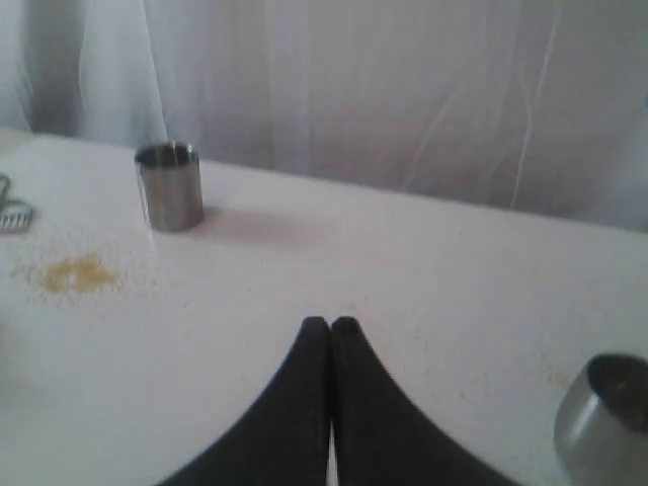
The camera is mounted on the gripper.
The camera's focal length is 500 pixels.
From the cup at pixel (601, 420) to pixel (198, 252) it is 0.424 metres.
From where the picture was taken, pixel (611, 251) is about 0.646 metres away.
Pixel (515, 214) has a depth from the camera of 0.722 metres.
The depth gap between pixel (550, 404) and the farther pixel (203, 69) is 0.353 metres.
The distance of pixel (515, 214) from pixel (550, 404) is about 0.357 metres.
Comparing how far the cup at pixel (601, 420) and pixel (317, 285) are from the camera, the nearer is the cup at pixel (601, 420).
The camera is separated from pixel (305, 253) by 0.594 metres.
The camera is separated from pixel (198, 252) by 0.581 metres.
